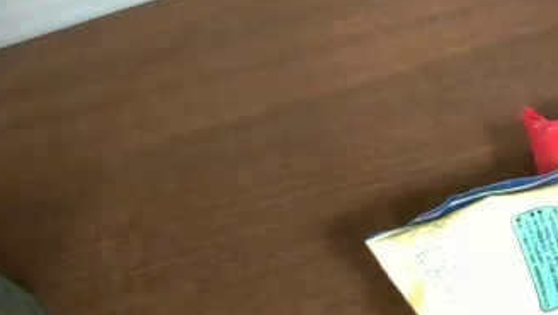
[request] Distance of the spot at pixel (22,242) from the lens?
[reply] 0.439 m
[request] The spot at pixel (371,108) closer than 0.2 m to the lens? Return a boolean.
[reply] false
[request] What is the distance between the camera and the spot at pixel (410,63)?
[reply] 0.438 m
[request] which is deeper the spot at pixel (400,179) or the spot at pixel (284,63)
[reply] the spot at pixel (284,63)
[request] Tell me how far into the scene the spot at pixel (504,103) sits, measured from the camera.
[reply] 0.406 m
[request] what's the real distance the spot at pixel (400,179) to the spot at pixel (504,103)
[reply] 0.098 m
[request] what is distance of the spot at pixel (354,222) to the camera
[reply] 0.388 m
